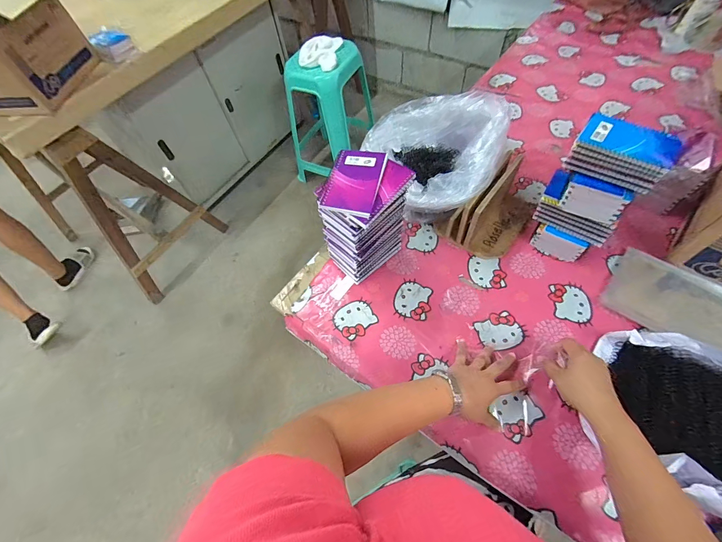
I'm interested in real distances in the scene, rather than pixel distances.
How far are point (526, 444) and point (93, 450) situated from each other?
62.19 inches

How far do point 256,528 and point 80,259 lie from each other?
2.023 meters

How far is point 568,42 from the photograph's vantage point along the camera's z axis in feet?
3.349

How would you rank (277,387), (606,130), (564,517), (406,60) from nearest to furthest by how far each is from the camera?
(564,517) < (606,130) < (277,387) < (406,60)

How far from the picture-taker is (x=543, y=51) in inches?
39.89

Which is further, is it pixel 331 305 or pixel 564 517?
pixel 331 305

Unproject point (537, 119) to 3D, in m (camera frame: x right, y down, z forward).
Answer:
(0.479, -0.411, 0.872)

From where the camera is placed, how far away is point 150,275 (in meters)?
1.457

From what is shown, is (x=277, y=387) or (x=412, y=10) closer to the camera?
(x=277, y=387)

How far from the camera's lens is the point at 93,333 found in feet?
4.804

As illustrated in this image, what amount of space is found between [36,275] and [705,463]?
2.204 meters

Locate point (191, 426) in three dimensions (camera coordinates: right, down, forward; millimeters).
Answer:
(-640, 587, 1209)

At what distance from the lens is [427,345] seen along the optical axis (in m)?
0.605

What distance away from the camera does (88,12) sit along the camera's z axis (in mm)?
1185

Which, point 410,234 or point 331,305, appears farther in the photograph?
point 410,234

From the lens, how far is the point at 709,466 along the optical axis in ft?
1.422

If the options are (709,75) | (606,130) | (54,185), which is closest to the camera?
(606,130)

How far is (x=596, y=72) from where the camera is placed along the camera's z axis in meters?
0.934

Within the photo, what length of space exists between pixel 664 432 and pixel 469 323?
0.314 meters

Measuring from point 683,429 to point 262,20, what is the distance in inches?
75.08

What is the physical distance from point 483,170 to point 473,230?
0.376ft

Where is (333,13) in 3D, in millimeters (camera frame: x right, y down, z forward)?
(-140, -1293, 1615)

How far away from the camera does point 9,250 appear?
1355mm
